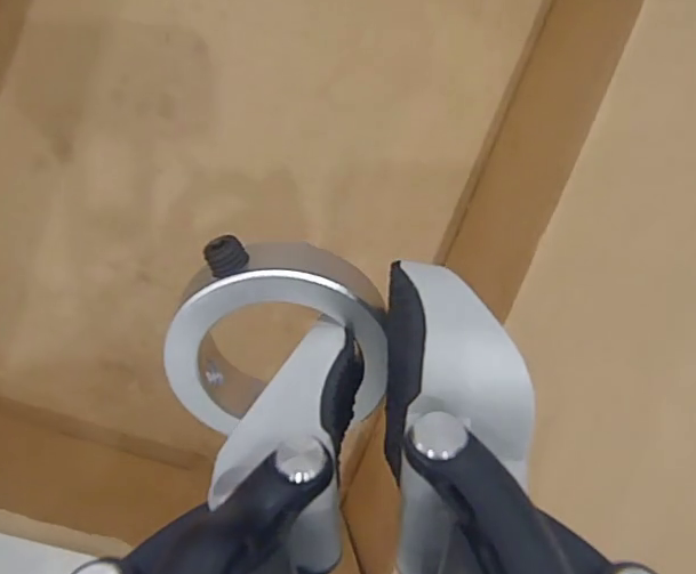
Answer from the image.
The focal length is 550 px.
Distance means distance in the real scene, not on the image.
What is the direct line distance between point x=351, y=330 and point x=191, y=111? Answer in a sentence.
The real-world distance between point x=351, y=330 and point x=191, y=111 is approximately 14.4 cm.
For point x=351, y=330 and point x=191, y=111, which is farther from the camera? Answer in a sentence.
Of point x=351, y=330 and point x=191, y=111, the more distant from the viewpoint is point x=191, y=111.
Along the viewing direction, how far away is point x=142, y=37? Tell me briefly.
The image puts point x=142, y=37 at a depth of 21.4 cm.
Find the depth of point x=232, y=306. Tell me briefly.
Point x=232, y=306 lies at roughly 11.5 cm from the camera.
Is it point x=589, y=352 or point x=348, y=302 that's farther from the camera? Answer in a sentence.
From the camera's viewpoint, the farther of point x=589, y=352 and point x=348, y=302 is point x=589, y=352.
Point x=373, y=169 — depth? Answer in a sentence.
From where the picture was taken, point x=373, y=169 is about 23.7 cm away.
